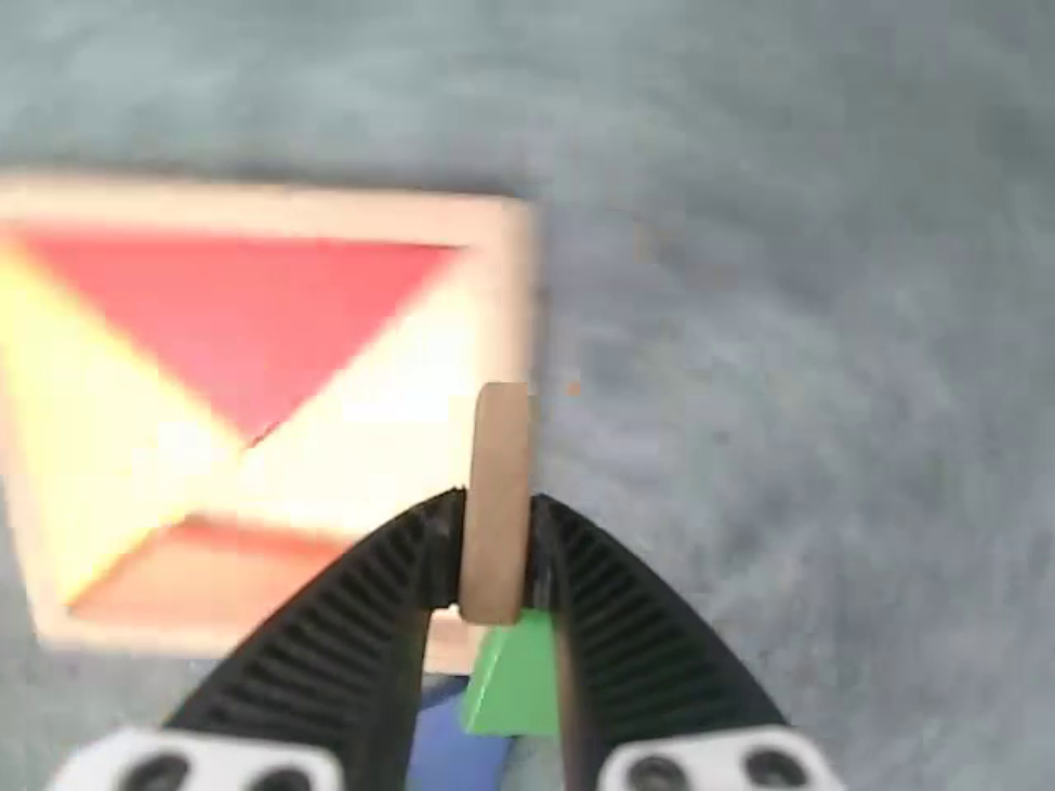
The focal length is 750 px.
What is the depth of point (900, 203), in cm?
16.0
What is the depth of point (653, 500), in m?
0.191
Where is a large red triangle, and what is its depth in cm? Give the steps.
Pixel: (254, 320)
Endpoints: (227, 418), (235, 238)
Apparent span = √((235 - 227)² + (418 - 238)²) = 180 px
True span ≈ 4.4 cm
Distance from the camera = focal length · true span / apparent span = 750 · 4.4 / 180 = 18.3 cm
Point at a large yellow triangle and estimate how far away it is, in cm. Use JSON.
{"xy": [119, 445], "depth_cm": 18.3}
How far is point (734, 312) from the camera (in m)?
0.171
